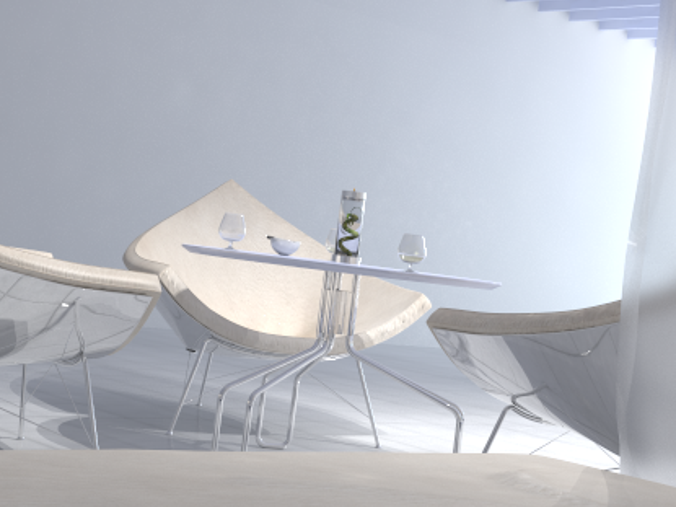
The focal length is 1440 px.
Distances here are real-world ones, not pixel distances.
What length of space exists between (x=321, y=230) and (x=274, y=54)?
117 centimetres

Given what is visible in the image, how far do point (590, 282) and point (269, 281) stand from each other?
6651 mm

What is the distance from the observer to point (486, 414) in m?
5.73

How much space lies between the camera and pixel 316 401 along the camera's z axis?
542 cm

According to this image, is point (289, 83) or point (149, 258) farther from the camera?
point (289, 83)

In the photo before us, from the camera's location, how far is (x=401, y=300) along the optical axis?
440cm

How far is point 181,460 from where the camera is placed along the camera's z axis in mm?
1024

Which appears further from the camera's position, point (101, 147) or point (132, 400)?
point (101, 147)

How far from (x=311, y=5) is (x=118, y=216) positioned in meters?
1.90

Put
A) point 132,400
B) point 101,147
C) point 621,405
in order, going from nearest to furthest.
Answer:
point 621,405 < point 132,400 < point 101,147

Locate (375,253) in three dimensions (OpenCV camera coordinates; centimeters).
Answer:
(24, 0, 947)

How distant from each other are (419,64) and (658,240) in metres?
8.25

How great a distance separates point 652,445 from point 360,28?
316 inches

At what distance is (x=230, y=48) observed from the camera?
28.0ft

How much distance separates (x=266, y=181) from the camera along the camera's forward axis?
8.81 meters

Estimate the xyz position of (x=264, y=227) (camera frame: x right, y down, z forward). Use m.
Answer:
(-0.24, -0.09, 4.76)

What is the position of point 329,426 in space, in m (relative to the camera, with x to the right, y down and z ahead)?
(-0.03, 0.56, 4.71)

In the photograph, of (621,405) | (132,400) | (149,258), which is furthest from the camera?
(132,400)

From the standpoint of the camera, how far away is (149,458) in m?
1.01

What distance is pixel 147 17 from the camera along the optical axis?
26.7 feet

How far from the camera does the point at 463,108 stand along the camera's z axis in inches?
390

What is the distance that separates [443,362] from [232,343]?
4.46m

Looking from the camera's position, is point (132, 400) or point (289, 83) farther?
point (289, 83)
